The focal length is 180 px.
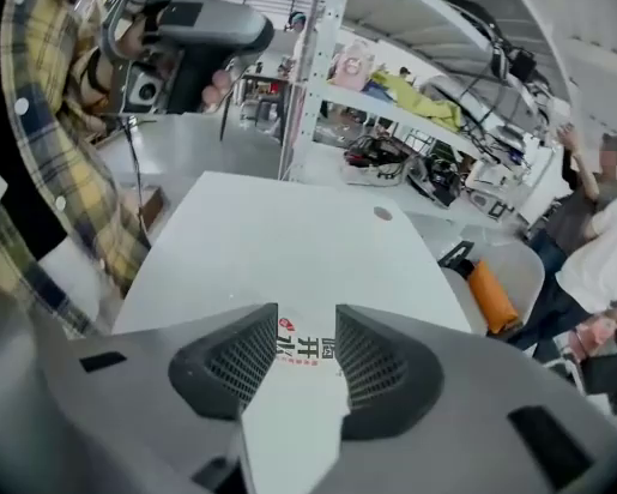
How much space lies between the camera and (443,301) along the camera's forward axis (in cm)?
34.5

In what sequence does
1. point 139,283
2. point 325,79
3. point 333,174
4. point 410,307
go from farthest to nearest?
point 333,174, point 325,79, point 410,307, point 139,283

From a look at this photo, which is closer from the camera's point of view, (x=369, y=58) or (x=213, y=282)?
(x=213, y=282)

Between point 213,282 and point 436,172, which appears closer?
point 213,282

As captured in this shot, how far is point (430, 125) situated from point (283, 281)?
29.01 inches

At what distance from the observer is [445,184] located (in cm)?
105.7

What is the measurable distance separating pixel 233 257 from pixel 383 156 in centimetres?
98.1

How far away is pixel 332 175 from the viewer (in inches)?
31.21

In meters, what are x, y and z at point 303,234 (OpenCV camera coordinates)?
(-0.010, -0.026, 0.381)

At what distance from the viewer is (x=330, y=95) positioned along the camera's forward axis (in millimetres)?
425

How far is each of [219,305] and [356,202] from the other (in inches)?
16.91

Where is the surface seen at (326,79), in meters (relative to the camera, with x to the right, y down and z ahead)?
(0.056, -0.476, 0.389)

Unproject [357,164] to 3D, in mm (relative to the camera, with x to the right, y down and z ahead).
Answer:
(242, -392, 803)

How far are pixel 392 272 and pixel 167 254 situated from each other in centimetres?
43.4

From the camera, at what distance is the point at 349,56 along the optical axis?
364 mm

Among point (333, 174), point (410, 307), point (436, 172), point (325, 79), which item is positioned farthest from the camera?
point (436, 172)

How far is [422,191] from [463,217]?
0.360 meters

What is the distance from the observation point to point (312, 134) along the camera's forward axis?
520 mm

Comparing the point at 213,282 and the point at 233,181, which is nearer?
the point at 213,282

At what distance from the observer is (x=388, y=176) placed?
2.676 feet

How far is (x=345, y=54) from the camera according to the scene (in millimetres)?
362

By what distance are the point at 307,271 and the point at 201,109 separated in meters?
0.281

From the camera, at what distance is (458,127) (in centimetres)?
52.8
